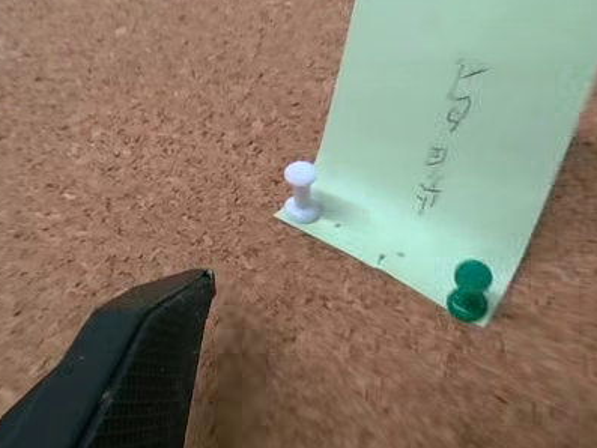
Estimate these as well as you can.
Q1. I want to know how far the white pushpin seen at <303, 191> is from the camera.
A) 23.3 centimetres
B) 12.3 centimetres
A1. B) 12.3 centimetres

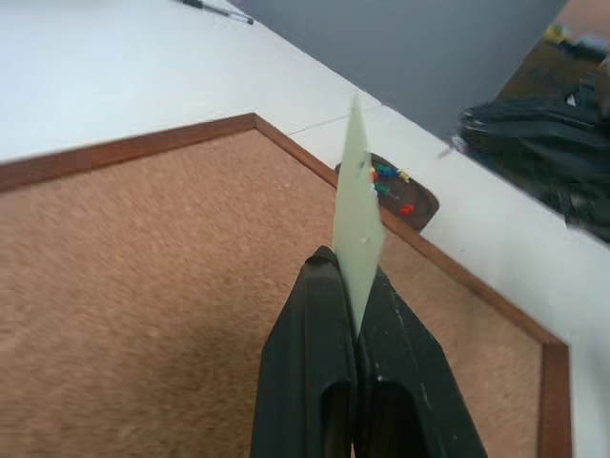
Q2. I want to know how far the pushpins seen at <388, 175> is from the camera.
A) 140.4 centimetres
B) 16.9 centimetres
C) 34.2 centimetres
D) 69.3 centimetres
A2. C) 34.2 centimetres

